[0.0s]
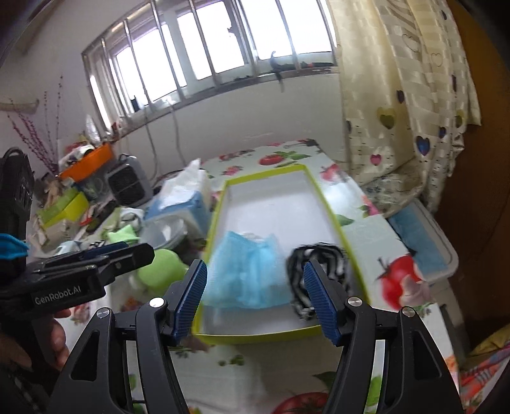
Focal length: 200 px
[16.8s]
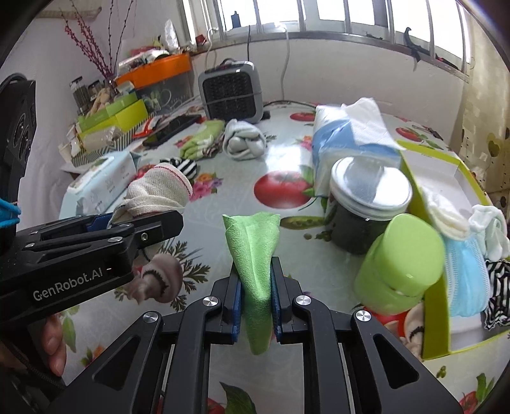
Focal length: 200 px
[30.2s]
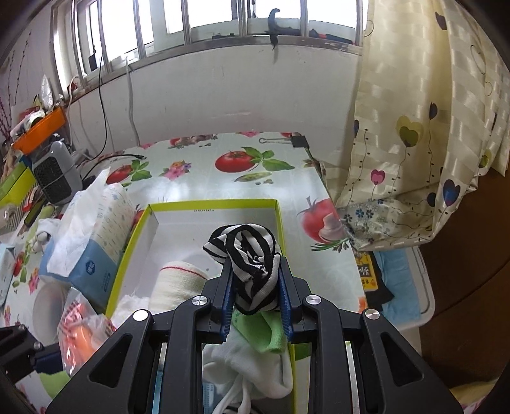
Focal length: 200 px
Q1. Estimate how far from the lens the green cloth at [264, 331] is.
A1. 10.2 cm

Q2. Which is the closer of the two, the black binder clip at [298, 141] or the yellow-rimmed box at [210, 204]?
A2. The yellow-rimmed box

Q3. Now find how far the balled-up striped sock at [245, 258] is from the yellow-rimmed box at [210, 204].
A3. 11.6 cm

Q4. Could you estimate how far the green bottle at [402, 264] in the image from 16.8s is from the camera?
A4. 8.0 cm

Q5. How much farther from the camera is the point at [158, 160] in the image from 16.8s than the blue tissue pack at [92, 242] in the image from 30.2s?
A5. 18.8 cm

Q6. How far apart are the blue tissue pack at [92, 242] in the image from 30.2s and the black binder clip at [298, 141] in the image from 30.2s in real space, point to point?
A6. 37.3 cm

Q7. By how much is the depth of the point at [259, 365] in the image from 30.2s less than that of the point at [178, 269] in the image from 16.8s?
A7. 8.5 cm

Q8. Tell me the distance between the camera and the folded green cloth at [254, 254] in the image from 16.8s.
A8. 10.9 cm

